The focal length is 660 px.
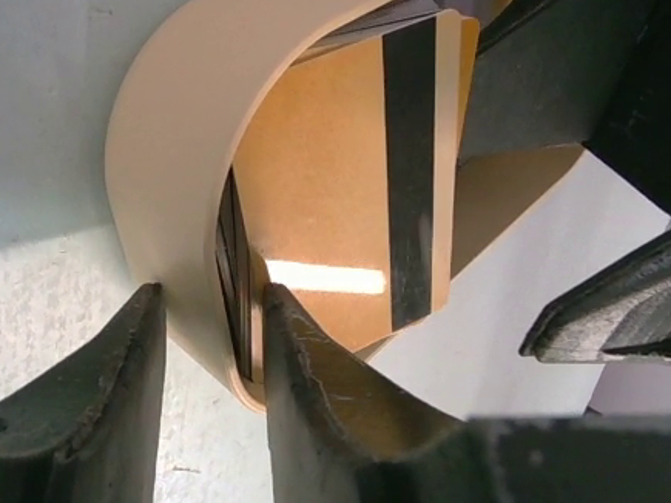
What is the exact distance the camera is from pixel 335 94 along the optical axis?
133mm

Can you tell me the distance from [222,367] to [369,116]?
61 millimetres

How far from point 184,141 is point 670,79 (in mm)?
137

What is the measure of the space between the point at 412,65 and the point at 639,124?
0.09m

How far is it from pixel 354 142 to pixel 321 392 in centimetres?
7.0

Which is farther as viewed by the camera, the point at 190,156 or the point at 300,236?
the point at 300,236

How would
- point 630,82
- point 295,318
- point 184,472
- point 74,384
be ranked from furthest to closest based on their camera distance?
point 184,472 → point 630,82 → point 295,318 → point 74,384

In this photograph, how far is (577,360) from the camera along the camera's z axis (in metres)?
0.14

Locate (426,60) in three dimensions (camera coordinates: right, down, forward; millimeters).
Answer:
(19, -41, 144)

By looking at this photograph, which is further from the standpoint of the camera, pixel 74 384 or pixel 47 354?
pixel 47 354

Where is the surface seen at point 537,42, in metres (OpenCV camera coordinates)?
(0.049, -0.052, 0.172)

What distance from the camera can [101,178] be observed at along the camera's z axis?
0.474 ft

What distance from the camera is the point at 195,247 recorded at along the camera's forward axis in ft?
0.40

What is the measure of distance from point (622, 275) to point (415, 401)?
6.4cm

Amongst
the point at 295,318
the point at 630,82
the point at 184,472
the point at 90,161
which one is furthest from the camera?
the point at 184,472

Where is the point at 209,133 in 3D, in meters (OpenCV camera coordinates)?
(-0.023, -0.021, 0.115)

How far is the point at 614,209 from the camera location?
0.50 m

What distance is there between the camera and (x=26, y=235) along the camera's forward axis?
0.443ft

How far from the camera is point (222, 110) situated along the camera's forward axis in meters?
0.11

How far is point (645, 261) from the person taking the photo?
131mm

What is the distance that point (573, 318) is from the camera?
0.13m

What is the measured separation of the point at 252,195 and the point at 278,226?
1.1 cm

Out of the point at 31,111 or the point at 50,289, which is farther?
the point at 50,289
